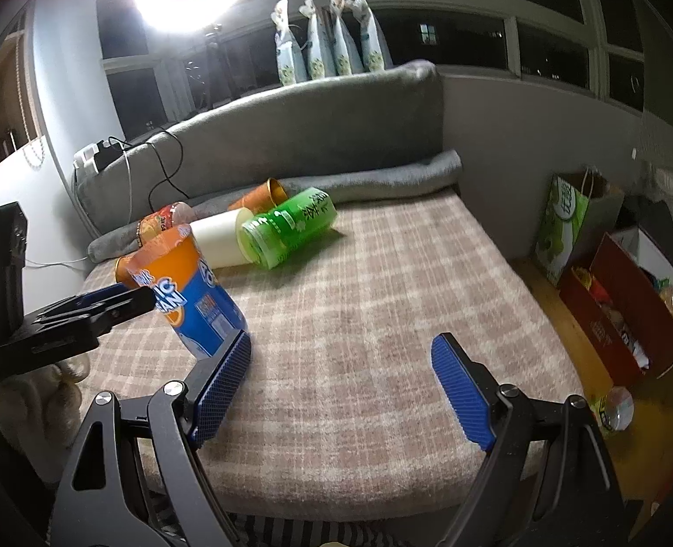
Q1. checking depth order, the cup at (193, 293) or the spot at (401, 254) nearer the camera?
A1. The cup at (193, 293)

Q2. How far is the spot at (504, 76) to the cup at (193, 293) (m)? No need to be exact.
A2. 1.42 m

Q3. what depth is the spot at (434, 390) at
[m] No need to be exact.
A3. 0.18 m

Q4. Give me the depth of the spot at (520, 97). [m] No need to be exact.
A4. 0.32 m

